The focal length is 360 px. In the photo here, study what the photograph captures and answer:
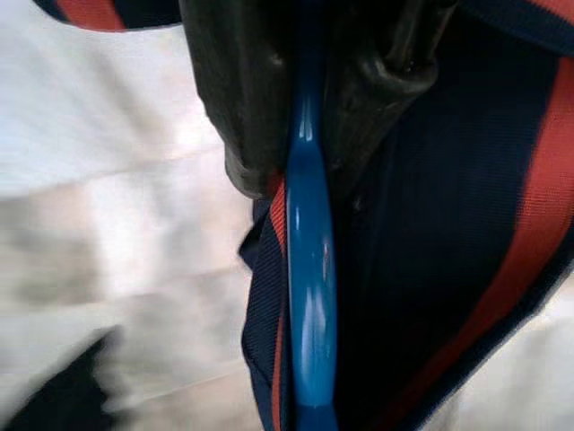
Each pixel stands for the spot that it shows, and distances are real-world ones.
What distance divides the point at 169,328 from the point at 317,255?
0.91 m

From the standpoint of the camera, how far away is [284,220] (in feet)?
0.23

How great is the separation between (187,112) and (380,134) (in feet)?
2.33

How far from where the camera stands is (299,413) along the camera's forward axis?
0.07 meters

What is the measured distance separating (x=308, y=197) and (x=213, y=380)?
3.178 feet

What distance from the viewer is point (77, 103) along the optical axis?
2.359 ft

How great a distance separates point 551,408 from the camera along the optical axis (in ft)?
2.91

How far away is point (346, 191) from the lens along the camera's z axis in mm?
73

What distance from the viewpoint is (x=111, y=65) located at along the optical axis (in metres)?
0.69

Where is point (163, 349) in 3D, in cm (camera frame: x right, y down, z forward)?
(-31.9, 32.6, 90.3)

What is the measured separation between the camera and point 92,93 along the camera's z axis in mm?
711

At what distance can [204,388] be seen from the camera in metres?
0.93

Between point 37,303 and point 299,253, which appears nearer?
point 299,253

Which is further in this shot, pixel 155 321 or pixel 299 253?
pixel 155 321

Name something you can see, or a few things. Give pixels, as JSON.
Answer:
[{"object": "blue hanger", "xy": [311, 296]}]

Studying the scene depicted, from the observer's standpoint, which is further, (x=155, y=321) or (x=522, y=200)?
(x=155, y=321)

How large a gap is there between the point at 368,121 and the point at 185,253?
798 mm

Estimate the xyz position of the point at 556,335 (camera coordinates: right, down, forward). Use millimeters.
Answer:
(626, 267, 830)
